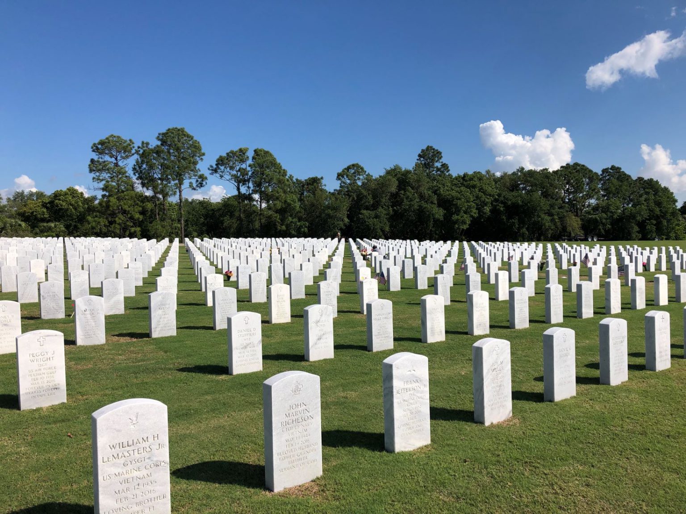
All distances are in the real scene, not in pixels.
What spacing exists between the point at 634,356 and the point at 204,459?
26.6 ft

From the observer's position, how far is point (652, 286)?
63.9ft

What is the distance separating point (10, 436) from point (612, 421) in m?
7.39

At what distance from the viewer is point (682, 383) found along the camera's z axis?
301 inches

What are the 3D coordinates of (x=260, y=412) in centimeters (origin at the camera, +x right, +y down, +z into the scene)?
(-111, 209, 652)

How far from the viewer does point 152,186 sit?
59.8 metres

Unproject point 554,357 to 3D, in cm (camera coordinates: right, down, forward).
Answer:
(294, 141, 675)

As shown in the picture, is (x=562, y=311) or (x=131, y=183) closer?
(x=562, y=311)

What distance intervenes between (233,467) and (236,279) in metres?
16.1

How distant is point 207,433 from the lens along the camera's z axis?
5.78 m

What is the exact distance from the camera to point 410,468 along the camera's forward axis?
4.97m

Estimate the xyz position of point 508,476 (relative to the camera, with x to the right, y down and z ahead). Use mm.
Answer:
(1636, 2170, 4785)

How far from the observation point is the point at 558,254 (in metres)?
29.9

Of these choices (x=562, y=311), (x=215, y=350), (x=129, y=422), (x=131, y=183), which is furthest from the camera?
(x=131, y=183)

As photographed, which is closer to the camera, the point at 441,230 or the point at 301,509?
the point at 301,509

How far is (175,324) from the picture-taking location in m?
11.1

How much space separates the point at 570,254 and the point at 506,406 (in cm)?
2791

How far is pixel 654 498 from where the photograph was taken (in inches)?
174

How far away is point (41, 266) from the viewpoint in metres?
18.5

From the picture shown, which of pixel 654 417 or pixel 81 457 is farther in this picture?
pixel 654 417

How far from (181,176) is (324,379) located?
57.4 metres

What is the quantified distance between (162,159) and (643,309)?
5675 cm

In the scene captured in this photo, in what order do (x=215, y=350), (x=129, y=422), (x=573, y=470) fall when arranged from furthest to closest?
(x=215, y=350) > (x=573, y=470) > (x=129, y=422)
